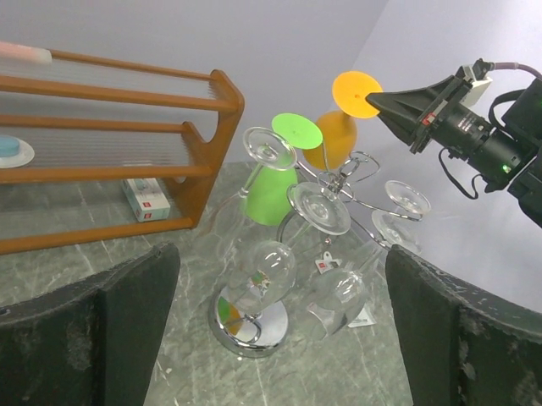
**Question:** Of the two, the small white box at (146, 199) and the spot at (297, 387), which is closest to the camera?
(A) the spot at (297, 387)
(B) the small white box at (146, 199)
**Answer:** A

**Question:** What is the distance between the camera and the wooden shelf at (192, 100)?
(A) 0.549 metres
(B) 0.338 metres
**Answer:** A

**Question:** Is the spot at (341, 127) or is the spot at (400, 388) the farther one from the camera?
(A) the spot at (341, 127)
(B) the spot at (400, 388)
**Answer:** B

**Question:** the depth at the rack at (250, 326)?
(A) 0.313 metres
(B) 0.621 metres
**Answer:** B

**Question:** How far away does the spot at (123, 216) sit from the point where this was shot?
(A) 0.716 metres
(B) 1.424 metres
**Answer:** A

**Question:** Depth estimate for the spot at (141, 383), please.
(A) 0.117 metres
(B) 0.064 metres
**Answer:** A

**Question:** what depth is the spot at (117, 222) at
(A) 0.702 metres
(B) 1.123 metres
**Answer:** A

